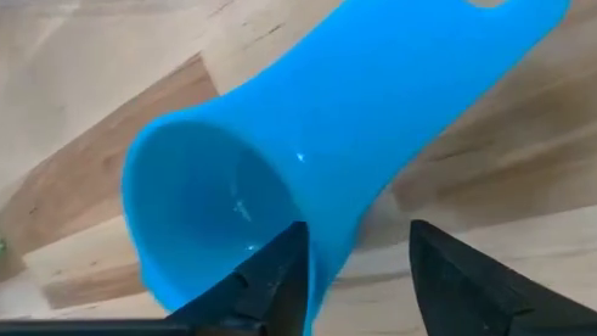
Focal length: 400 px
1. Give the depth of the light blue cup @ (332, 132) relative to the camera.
0.086 meters
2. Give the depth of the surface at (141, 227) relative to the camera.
0.128 meters
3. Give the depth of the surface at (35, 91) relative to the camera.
0.211 meters
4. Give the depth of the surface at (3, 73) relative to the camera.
0.222 meters
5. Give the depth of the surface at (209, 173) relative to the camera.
0.134 meters
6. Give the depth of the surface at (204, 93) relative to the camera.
0.152 meters
